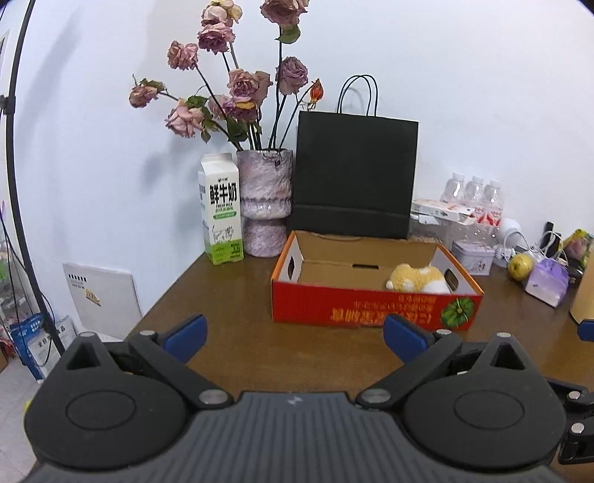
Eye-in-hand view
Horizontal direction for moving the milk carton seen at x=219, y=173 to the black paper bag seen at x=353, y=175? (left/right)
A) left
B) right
B) right

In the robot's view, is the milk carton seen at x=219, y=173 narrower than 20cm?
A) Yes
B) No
A) Yes

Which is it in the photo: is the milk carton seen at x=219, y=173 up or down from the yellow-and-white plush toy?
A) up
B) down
A) up

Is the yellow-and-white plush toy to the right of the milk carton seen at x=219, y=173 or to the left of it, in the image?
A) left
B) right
B) right

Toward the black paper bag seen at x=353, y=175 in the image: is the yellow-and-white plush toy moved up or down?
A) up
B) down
A) up

